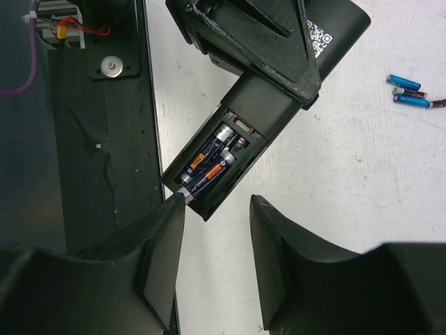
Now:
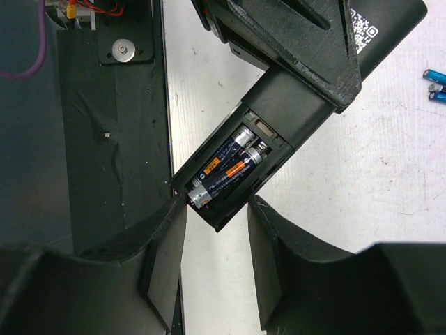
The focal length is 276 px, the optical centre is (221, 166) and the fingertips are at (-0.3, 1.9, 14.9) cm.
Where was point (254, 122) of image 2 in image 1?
[232, 120]
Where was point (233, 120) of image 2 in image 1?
[215, 119]
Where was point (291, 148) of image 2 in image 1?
[267, 141]
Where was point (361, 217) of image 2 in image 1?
[341, 212]
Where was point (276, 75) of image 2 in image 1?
[249, 78]
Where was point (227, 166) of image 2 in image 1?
[211, 160]
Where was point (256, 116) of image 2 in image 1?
[234, 114]
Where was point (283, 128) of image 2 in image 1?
[259, 123]
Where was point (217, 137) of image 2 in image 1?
[201, 135]
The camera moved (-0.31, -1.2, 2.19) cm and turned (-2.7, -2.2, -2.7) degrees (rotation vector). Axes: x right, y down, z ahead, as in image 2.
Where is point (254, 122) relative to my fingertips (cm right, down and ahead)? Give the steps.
Match in image 1: (232, 120)
Lens distortion: small
With the camera's turn undone = (232, 120) rotated by (2.7, 2.2, 2.7) degrees = (245, 107)
Shift in y = 107 - 122 = -15 px
Pixels from centre = 107 - 166 = -59 px
Depth = (focal length * move down - pixels from centre * move ahead) / shift = (276 * (-1.2) - (-59) * 2.19) / (-15) = (-331.2 - (-129.21)) / (-15) = -201.99 / (-15) = 13.5 cm
Right of the camera = (x - centre x) * depth / focal length = (254 - 221) * 13.5 / 276 = 1.6 cm
Down from the camera = (y - centre y) * depth / focal length = (122 - 166) * 13.5 / 276 = -2.2 cm
Offset = (right, down, depth) - fingertips = (1.6, -2.2, 13.5) - (-0.3, 1.9, 14.9) = (1.9, -4.1, -1.4) cm
Is that point where the fingertips would close? no
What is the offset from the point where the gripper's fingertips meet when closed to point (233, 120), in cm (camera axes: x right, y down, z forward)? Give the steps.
Match in image 1: (215, 119)
Lens distortion: small
With the camera's turn undone = (215, 119) rotated by (2.7, 2.2, 2.7) degrees = (228, 106)
Shift in y = 106 - 120 = -14 px
Pixels from centre = 106 - 166 = -60 px
Depth = (focal length * move down - pixels from centre * move ahead) / shift = (276 * (-1.2) - (-60) * 2.19) / (-14) = (-331.2 - (-131.4)) / (-14) = -199.8 / (-14) = 14.3 cm
Right of the camera = (x - centre x) * depth / focal length = (233 - 221) * 14.3 / 276 = 0.6 cm
Down from the camera = (y - centre y) * depth / focal length = (120 - 166) * 14.3 / 276 = -2.4 cm
Offset = (right, down, depth) - fingertips = (0.6, -2.4, 14.3) - (-0.3, 1.9, 14.9) = (0.9, -4.3, -0.6) cm
Is that point where the fingertips would close? no
